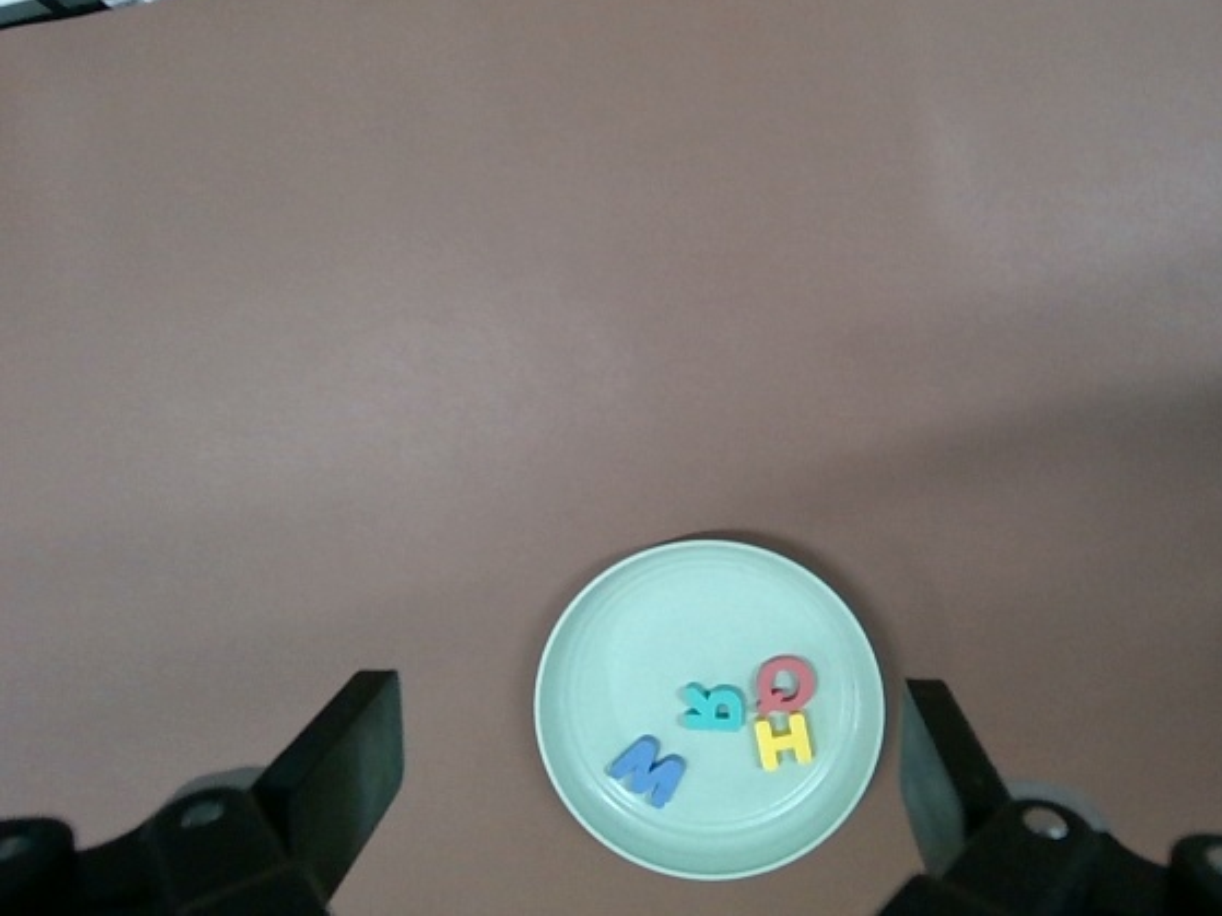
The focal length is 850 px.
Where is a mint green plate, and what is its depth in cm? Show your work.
Pixel: (687, 611)
Edges: (536, 709), (882, 709)
Apparent size = 882 - 536 = 346 px
True size ~ 19.7 cm
Depth = focal length * true size / apparent size = 850 * 19.7 / 346 = 48.4 cm
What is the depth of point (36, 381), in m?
0.510
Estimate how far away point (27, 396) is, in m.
0.510
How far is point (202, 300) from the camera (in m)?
0.504
